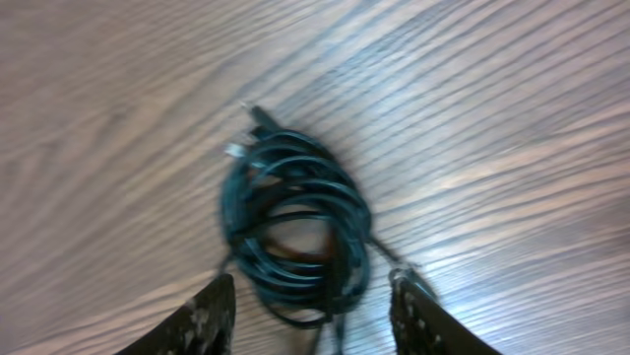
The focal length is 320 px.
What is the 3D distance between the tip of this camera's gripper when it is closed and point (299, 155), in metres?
0.107

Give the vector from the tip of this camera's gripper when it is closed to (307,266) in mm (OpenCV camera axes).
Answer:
(-4, 23, 110)

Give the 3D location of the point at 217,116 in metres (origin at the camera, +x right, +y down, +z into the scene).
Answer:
(-0.063, -0.039, 0.202)

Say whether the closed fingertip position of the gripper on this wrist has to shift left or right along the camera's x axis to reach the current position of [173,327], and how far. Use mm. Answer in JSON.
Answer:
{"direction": "left", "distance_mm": 27}

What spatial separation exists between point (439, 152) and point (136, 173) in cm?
19.6

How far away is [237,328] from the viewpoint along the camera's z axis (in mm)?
221

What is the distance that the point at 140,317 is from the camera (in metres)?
0.225

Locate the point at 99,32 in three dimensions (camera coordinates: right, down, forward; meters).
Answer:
(-0.137, -0.093, 0.200)

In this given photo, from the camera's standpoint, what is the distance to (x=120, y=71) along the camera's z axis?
0.203m

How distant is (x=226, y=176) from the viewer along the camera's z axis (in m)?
0.207

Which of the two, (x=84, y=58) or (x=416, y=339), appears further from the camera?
(x=84, y=58)

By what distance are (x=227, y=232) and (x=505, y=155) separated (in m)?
0.178

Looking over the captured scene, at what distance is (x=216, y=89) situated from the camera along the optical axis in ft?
0.656

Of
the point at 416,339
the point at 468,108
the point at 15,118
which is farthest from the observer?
the point at 15,118

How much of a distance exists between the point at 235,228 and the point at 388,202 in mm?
97

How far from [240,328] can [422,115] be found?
0.610 feet

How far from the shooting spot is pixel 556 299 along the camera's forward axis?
20.3 centimetres

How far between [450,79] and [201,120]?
0.509 ft

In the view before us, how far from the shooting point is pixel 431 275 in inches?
8.13

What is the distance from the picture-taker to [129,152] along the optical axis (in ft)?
0.687

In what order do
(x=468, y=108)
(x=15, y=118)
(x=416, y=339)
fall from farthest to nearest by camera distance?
1. (x=15, y=118)
2. (x=468, y=108)
3. (x=416, y=339)

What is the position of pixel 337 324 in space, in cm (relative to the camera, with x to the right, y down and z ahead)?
(1.4, 9.8, 21.4)

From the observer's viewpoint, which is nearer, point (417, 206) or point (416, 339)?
point (416, 339)

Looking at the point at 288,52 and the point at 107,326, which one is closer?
the point at 288,52

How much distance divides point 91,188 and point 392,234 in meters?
0.203

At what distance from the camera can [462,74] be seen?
0.189 m

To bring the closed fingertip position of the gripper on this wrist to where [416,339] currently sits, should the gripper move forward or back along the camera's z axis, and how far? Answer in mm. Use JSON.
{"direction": "back", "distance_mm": 24}
